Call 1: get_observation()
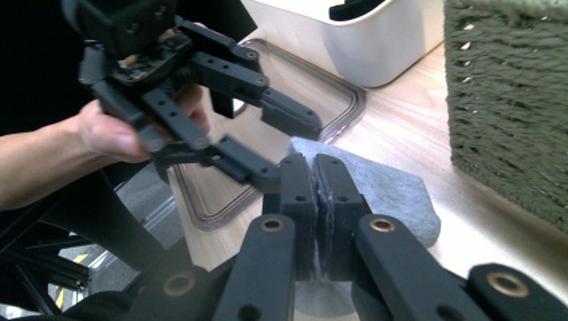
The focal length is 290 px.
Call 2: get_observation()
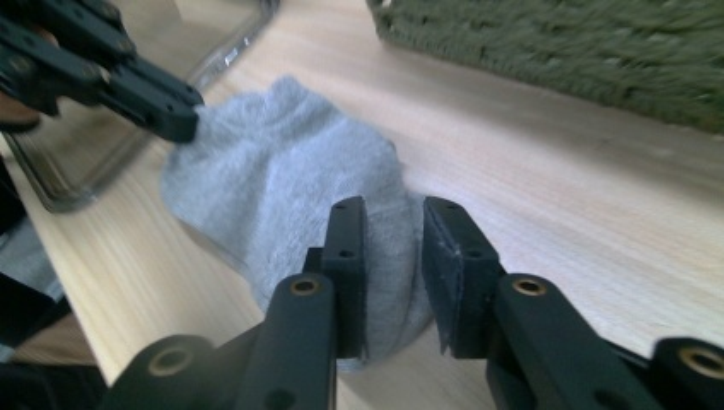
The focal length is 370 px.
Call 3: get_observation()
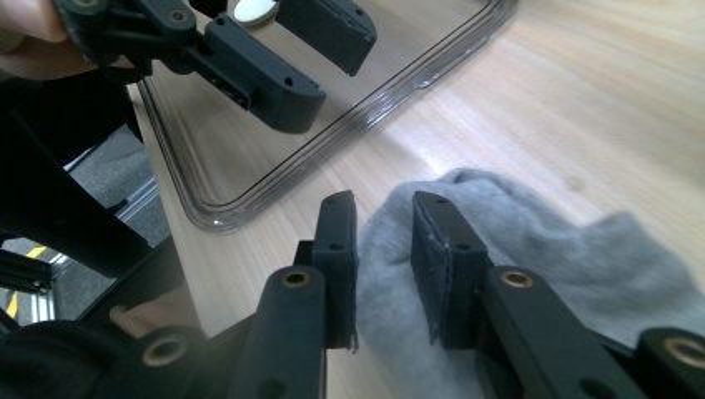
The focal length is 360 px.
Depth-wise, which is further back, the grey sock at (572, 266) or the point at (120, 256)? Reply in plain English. The farther one is the point at (120, 256).
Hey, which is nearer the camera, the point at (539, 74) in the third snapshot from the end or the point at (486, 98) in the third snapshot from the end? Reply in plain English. Looks like the point at (539, 74) in the third snapshot from the end.
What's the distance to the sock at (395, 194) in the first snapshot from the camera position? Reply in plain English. The sock at (395, 194) in the first snapshot sits about 13.2 cm away.
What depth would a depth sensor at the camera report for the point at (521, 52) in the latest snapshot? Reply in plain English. Looks like 16.1 cm.
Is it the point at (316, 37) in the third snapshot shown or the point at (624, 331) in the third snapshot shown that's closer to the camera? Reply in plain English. The point at (624, 331) in the third snapshot shown is the nearer one.
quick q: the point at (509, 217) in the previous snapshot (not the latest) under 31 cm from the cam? yes
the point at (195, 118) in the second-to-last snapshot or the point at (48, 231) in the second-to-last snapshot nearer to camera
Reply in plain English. It looks like the point at (195, 118) in the second-to-last snapshot is nearer.
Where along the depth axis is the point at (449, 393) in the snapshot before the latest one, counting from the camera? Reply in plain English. Maybe 10.9 cm.
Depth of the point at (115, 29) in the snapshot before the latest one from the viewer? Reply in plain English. About 18.4 cm from the camera.
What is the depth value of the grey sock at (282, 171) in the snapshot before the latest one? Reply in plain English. Its depth is about 15.2 cm.
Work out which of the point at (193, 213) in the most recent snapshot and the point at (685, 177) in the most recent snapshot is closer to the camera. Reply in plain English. The point at (685, 177) in the most recent snapshot is in front.
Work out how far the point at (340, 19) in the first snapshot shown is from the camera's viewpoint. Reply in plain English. About 24.2 cm from the camera.
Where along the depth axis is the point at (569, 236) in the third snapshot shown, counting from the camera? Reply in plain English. Roughly 10.0 cm from the viewpoint.
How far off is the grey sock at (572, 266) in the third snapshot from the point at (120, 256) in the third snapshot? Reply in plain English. 47.1 cm
